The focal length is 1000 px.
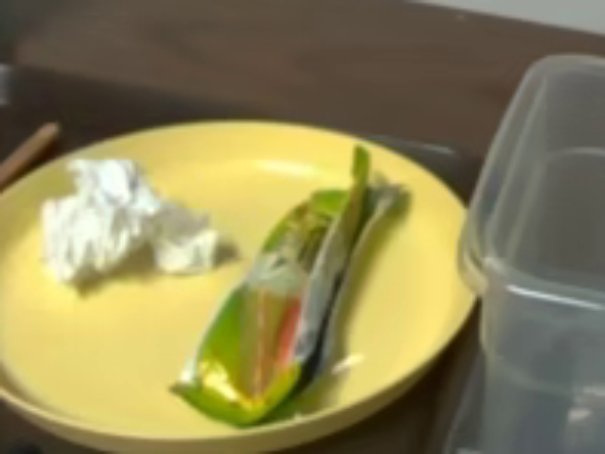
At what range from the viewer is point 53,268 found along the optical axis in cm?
38.8

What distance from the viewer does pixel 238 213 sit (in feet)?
1.37

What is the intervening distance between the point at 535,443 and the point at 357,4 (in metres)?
0.41

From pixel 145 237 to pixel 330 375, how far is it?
3.65 inches

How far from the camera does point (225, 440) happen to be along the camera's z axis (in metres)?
0.31

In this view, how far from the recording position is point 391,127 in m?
0.49

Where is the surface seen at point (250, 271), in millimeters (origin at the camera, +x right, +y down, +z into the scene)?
(-16, 15, 372)

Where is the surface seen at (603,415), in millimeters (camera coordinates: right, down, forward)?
(73, 46, 235)

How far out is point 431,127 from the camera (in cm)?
49.1

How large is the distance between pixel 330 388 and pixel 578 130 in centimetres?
11.7

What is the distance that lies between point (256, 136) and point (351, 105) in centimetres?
8.7

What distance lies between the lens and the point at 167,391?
34.3 centimetres

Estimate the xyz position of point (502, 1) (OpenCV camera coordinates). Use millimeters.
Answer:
(122, -139, 596)

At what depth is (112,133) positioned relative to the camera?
0.48 meters

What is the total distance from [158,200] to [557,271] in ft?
0.48

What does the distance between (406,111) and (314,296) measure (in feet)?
0.58

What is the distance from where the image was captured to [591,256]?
1.145 feet

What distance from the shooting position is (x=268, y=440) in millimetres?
312
